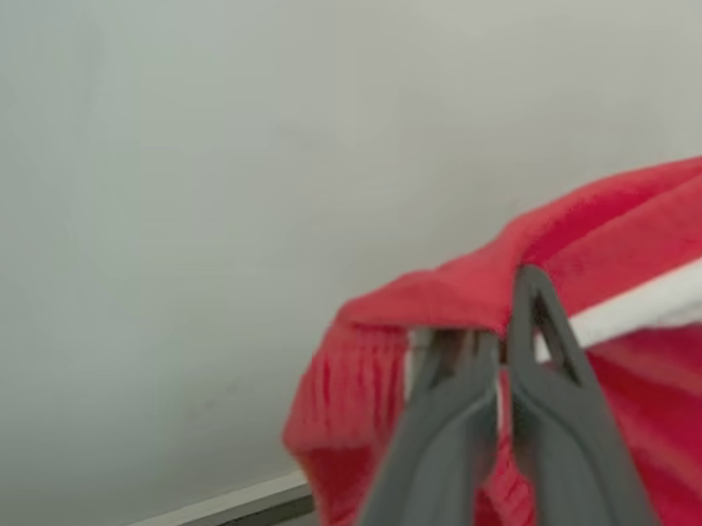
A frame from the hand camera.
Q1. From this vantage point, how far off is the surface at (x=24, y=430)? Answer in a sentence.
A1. Its depth is about 45.2cm.

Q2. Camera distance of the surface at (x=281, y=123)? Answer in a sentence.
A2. I'd say 33.5cm.

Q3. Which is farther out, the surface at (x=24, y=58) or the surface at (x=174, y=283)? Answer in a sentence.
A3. That would be the surface at (x=174, y=283).

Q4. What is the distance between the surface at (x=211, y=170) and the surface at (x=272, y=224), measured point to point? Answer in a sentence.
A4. It comes to 4.7cm.

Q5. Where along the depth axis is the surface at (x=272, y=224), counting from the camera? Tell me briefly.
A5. Approximately 37.9cm.

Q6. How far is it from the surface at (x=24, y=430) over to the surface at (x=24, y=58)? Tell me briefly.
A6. Close to 24.8cm.

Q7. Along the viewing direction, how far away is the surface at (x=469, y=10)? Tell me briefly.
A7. Approximately 30.5cm.

